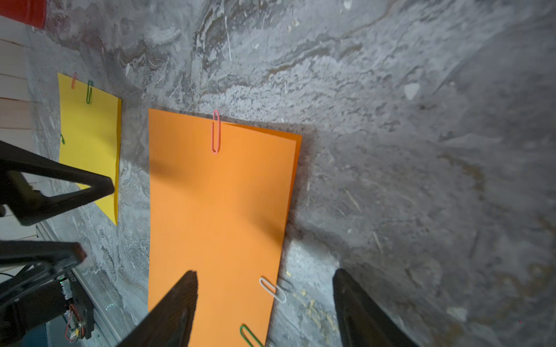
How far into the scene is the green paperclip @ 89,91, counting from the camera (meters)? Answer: I'd estimate 0.25 meters.
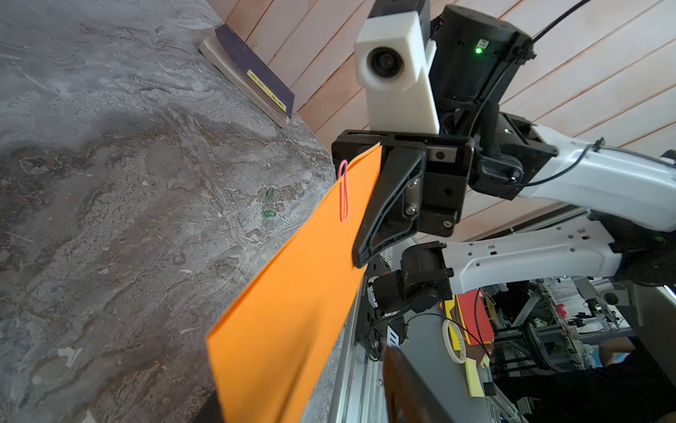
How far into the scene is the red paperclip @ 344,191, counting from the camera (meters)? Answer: I'd estimate 0.13 meters.
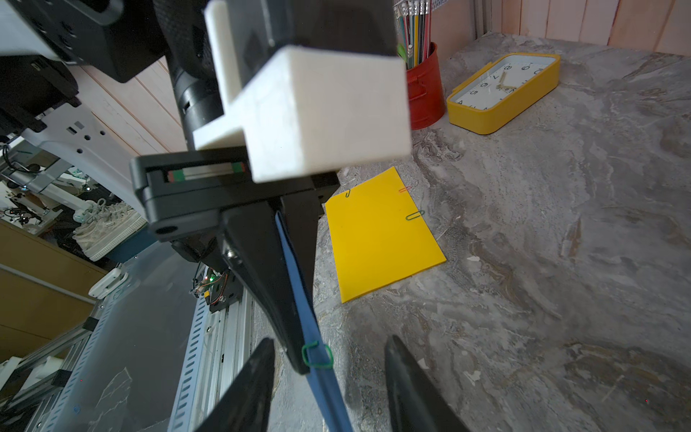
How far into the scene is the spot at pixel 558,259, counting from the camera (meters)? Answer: I'd estimate 0.25 meters.
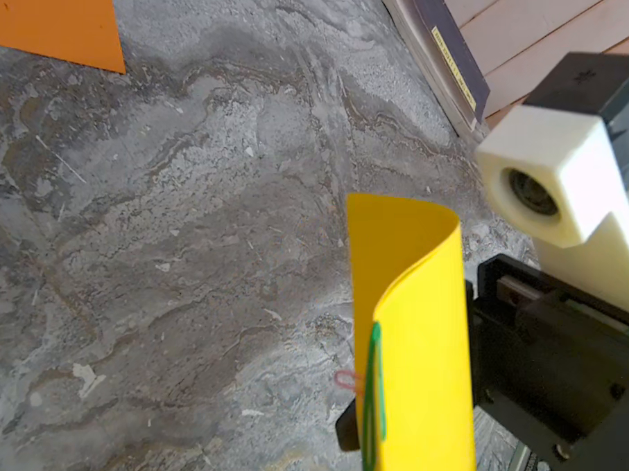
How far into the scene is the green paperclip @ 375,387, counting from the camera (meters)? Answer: I'd estimate 0.11 meters.
